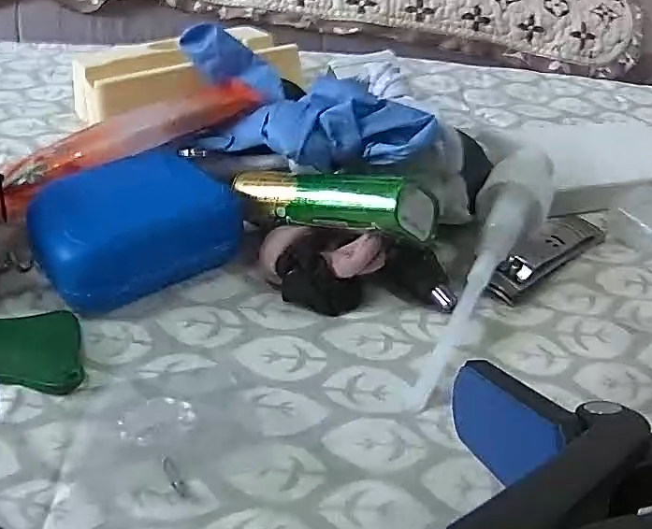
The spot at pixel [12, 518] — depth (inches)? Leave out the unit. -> 6.4
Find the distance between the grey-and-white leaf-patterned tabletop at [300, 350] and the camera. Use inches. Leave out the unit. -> 9.0
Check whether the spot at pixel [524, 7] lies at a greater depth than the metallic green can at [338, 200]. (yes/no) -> Yes
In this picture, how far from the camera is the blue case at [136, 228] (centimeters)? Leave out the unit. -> 23.0
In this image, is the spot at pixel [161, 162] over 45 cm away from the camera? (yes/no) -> No
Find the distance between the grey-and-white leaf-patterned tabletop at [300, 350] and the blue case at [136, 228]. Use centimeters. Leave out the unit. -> 6.9
